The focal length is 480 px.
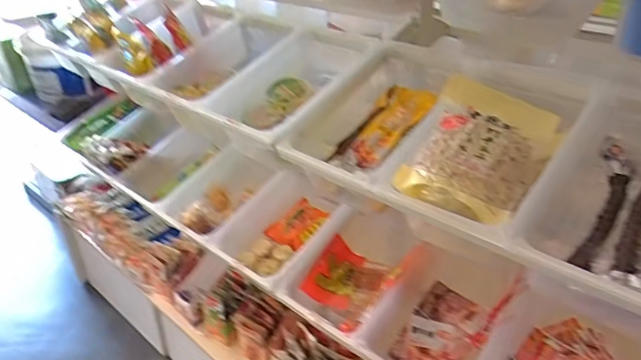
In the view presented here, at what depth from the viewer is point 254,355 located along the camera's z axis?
1072mm

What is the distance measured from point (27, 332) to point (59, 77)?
0.865m

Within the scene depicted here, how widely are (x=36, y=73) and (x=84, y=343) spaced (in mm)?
927

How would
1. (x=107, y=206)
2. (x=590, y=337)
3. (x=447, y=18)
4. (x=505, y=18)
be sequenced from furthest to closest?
1. (x=107, y=206)
2. (x=590, y=337)
3. (x=447, y=18)
4. (x=505, y=18)

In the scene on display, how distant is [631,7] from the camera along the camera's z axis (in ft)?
1.398

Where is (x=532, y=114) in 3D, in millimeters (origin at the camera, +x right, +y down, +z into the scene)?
(319, -99, 726)

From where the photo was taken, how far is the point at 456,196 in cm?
60.6

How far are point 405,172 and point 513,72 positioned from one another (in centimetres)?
27.6

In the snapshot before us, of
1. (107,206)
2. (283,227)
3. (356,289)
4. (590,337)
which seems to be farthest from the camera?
(107,206)

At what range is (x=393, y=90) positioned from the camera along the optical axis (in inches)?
34.49

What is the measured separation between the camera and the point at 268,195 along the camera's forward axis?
1.123 metres

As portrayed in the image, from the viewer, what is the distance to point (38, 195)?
2.213 metres

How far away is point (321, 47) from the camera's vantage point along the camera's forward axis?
1095mm

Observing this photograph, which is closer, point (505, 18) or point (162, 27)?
point (505, 18)

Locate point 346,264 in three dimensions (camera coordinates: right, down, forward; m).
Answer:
(0.056, 0.180, 1.031)

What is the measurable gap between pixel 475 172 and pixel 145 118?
3.685ft

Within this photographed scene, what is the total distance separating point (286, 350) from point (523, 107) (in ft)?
2.211

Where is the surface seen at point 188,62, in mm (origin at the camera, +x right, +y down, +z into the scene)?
(-315, -280, 1148)

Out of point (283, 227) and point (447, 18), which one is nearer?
point (447, 18)

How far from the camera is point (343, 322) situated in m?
0.984

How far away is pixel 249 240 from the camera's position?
3.698 feet

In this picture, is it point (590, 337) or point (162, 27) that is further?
point (162, 27)

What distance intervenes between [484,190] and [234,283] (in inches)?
27.98
